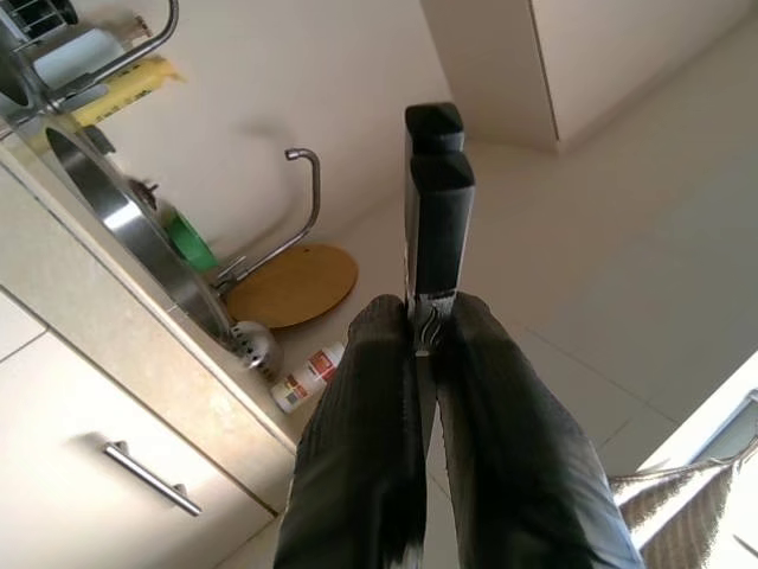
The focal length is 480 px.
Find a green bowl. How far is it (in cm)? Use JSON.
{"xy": [182, 234], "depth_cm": 87.6}
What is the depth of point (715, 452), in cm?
56.1
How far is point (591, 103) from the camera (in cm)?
98.4
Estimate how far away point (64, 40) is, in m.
0.756
